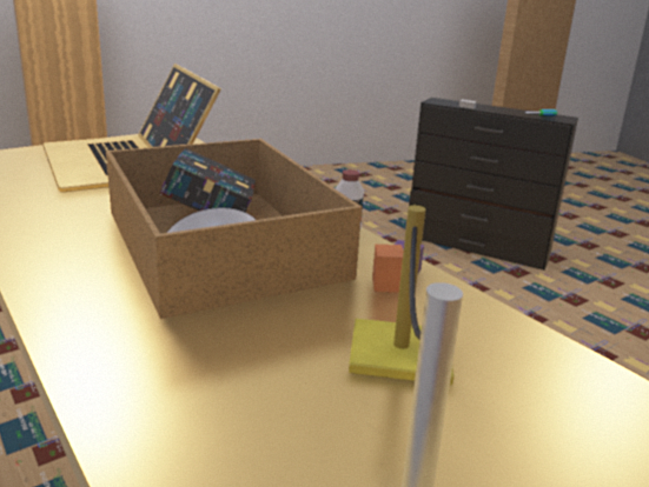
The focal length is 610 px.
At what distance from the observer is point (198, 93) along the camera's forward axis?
1348mm

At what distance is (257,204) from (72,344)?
52.3 cm

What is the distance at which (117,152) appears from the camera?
1081 mm

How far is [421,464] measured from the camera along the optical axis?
381mm

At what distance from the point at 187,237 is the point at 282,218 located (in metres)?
0.132

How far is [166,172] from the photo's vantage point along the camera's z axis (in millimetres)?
1138

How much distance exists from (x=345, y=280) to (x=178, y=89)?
78.4cm

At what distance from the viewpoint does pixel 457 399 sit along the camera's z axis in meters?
0.695

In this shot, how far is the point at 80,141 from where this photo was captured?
1.500 m

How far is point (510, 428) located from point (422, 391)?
0.344m

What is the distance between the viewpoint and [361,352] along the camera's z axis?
740mm

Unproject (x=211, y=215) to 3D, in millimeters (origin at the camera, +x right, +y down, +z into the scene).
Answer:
(-183, -45, 978)

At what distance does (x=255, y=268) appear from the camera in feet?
2.775

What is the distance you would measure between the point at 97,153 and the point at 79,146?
81mm

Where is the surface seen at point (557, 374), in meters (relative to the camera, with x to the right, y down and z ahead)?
(0.280, 0.157, 0.747)

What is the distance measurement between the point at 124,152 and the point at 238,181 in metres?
0.225

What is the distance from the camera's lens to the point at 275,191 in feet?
3.817

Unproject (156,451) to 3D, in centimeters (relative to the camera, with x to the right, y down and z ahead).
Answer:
(-16.3, 20.0, 59.9)
